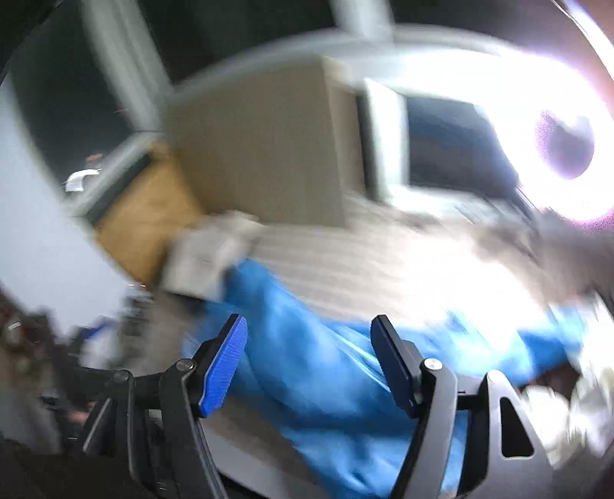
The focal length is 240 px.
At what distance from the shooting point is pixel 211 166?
0.661m

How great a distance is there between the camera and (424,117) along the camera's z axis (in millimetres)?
454

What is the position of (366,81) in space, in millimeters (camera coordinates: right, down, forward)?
(132, -367, 393)

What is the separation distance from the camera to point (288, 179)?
1.956 ft

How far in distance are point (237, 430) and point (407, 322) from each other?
0.381 m

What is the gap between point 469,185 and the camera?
532 mm

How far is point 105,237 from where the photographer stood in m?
0.544

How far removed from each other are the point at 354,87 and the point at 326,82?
81 mm

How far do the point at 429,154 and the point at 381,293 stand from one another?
0.401 m

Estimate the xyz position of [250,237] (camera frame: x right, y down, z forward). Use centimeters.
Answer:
(-15.1, -4.6, 64.6)

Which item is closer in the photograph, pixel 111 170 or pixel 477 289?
pixel 477 289

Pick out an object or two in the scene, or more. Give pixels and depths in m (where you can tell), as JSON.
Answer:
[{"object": "folded white garment", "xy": [207, 257], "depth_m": 0.566}, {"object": "blue garment", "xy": [326, 384]}]

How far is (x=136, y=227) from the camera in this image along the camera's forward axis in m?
0.629

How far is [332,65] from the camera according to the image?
1.208 feet

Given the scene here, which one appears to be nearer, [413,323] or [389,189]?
[413,323]

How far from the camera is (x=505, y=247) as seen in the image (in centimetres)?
40.8

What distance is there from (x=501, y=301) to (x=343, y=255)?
372 mm
